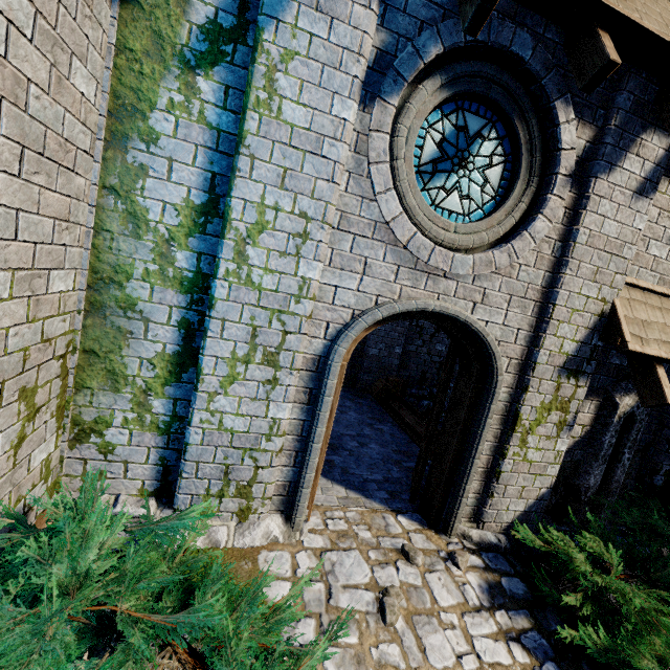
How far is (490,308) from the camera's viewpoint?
398cm

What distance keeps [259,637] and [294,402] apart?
195 centimetres

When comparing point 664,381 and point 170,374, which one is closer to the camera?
point 170,374

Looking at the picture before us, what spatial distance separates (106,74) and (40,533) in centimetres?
343

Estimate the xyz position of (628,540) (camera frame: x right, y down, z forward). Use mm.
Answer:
(3606, 2526, 4113)

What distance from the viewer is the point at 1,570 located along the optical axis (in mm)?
1842

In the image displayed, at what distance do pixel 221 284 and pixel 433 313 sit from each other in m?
2.35

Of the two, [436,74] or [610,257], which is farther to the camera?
[610,257]

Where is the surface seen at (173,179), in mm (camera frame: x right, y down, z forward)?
(-1477, -1419, 3059)

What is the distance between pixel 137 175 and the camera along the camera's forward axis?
2988mm

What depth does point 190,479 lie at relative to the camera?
3.43 meters

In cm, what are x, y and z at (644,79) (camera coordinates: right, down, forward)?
(344, -285, 373)

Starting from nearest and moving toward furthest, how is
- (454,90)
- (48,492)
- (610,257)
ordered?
(48,492) → (454,90) → (610,257)

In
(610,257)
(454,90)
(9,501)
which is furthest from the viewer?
(610,257)

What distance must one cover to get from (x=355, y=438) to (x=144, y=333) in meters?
4.57

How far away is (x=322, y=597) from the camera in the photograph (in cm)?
320

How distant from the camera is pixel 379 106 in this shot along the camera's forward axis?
10.5 feet

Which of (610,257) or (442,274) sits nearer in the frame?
(442,274)

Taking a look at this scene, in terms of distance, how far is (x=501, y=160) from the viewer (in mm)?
3914

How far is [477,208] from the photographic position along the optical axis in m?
3.96

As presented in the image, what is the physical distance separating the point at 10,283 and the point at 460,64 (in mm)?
4347

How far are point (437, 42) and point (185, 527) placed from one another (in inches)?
183

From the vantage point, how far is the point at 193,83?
295cm
